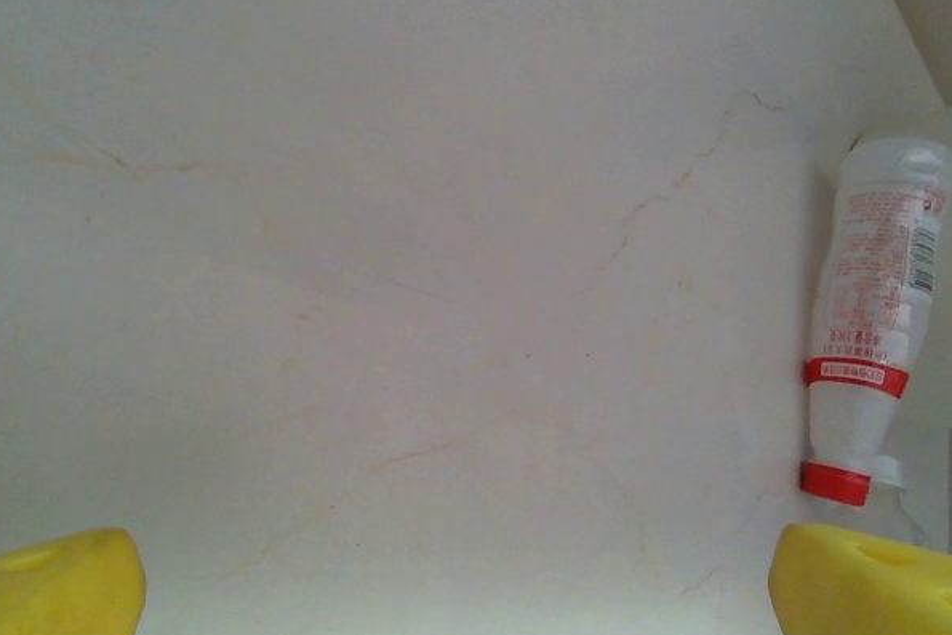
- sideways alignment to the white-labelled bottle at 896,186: right: 0.243 m
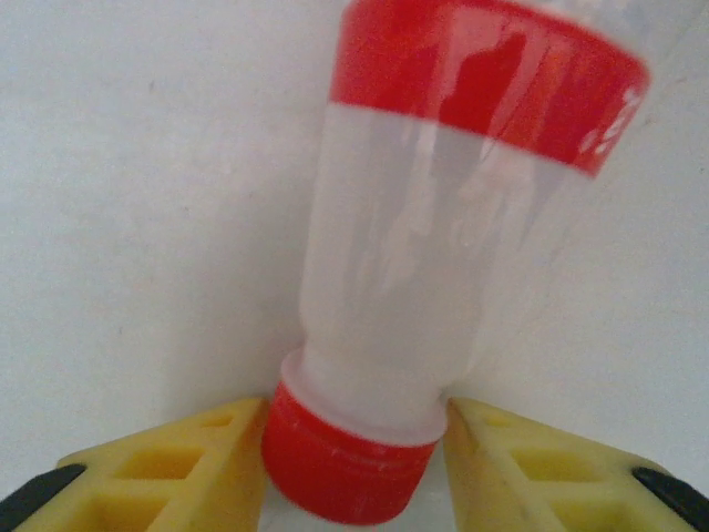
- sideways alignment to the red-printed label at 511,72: right: 0.021 m
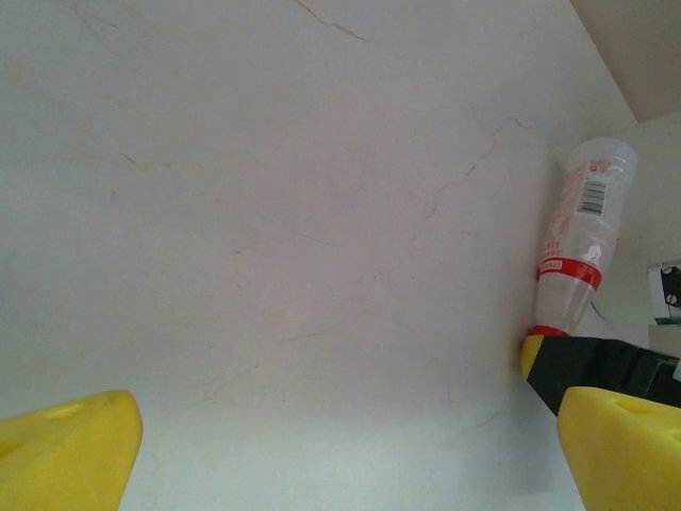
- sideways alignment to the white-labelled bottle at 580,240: right: 0.206 m
